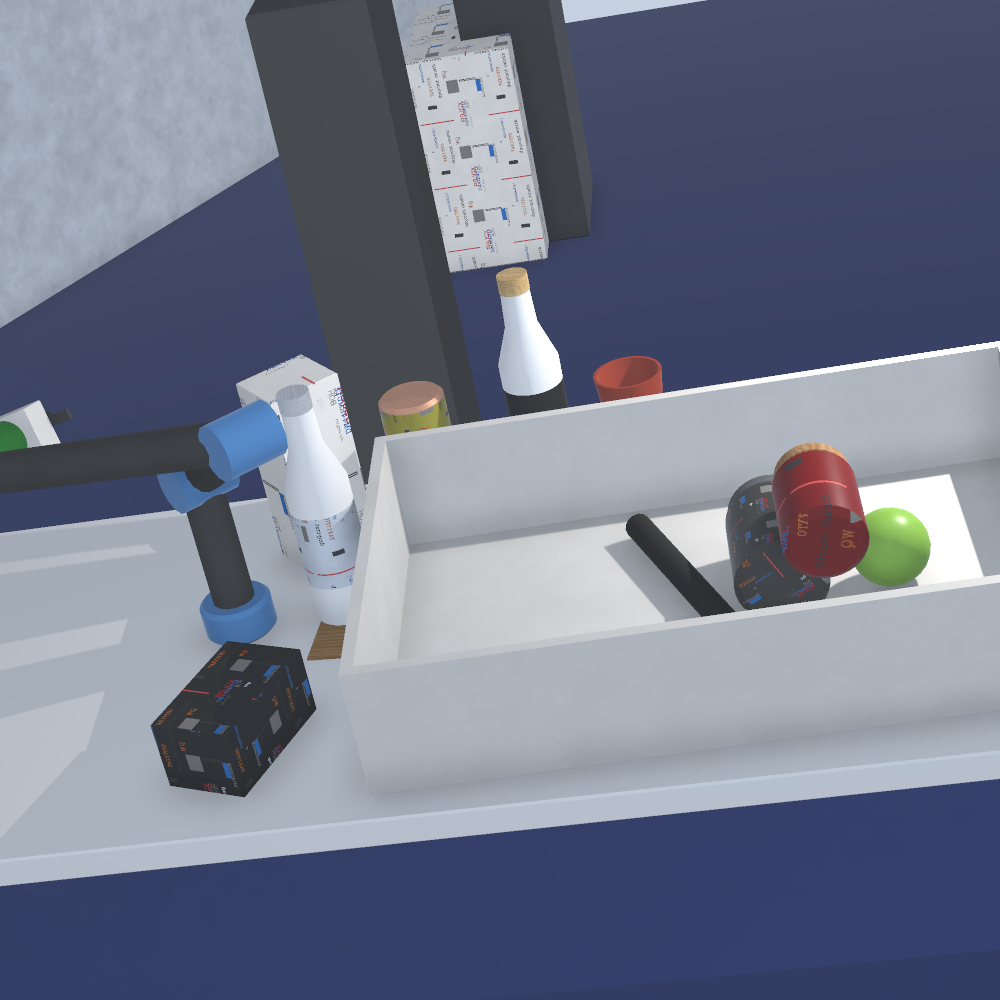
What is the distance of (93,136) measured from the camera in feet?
16.81

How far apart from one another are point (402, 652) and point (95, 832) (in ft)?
1.05

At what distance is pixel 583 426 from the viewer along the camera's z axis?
1992 mm

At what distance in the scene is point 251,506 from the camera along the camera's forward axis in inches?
86.67

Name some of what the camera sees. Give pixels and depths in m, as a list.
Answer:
- jar (819, 511): 1.708 m

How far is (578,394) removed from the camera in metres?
4.13

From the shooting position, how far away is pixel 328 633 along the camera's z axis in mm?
1954

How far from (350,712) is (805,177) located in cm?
341.2

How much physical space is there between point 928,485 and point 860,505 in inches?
10.32

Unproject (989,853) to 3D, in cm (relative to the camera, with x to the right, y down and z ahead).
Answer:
(64.4, 46.5, 276.9)

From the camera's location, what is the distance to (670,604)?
1885mm

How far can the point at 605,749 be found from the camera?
5.574 ft

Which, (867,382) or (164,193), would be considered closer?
(867,382)

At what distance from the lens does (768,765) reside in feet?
5.47

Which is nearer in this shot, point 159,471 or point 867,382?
point 159,471

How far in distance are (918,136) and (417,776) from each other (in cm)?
357.3

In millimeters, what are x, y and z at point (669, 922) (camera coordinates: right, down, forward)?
(223, 556, 2768)
